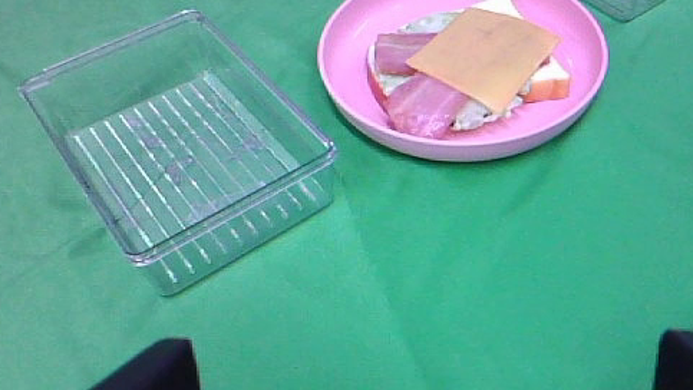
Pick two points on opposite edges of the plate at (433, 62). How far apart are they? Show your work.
Real size ≈ 20.8 cm
Endpoints: (319, 62), (607, 62)
Apparent size = 607 - 319 = 288 px
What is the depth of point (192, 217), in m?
0.46
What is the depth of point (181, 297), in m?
0.42
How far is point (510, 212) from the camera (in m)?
0.46
